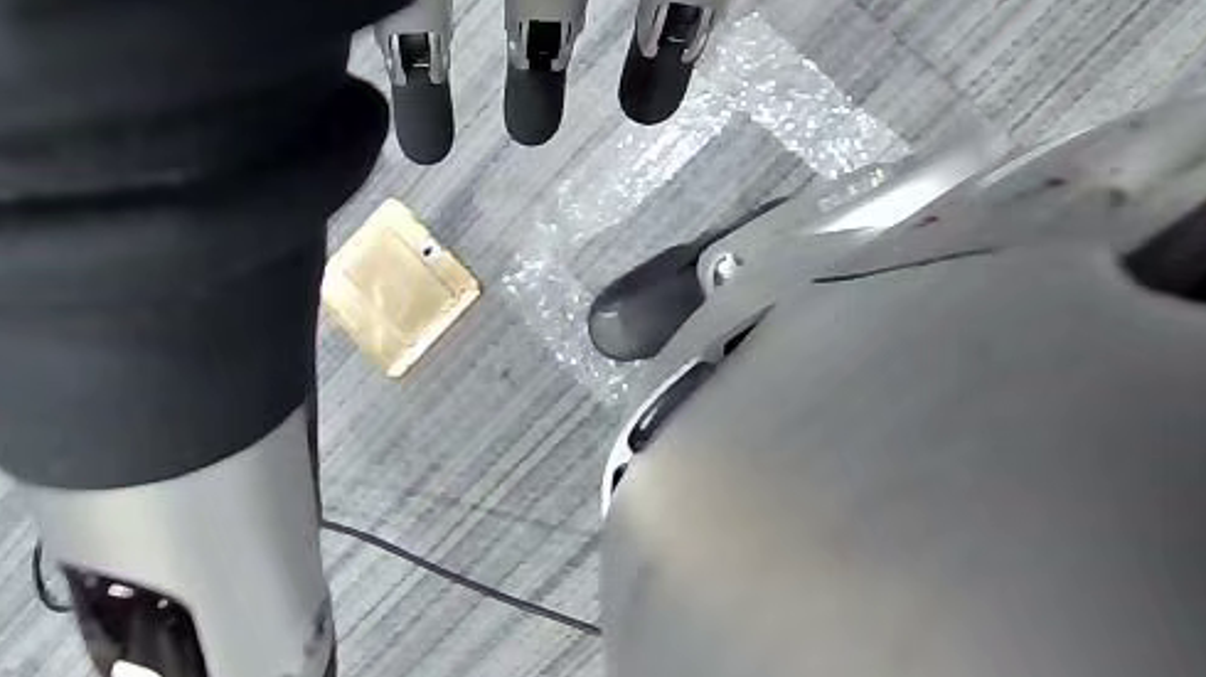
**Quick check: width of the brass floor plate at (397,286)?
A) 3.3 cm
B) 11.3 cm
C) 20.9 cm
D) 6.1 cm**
B) 11.3 cm

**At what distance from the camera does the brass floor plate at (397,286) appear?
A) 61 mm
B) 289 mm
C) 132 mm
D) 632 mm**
D) 632 mm

